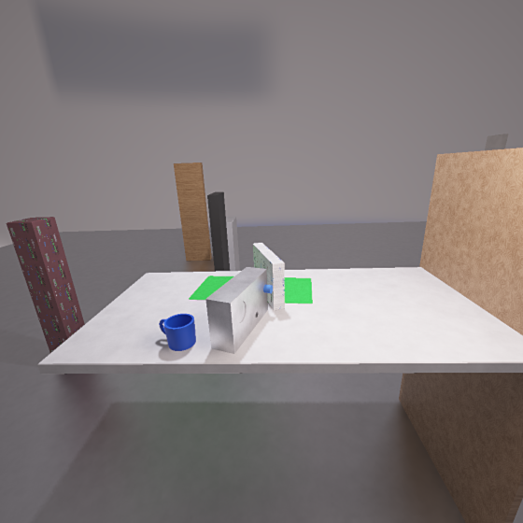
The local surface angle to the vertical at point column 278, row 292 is 0°.
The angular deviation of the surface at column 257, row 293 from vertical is 0°.
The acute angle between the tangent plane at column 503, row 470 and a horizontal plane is 90°.
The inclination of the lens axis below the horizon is 19°.
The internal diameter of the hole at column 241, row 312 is 5cm.
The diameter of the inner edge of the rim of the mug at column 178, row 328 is 6cm.
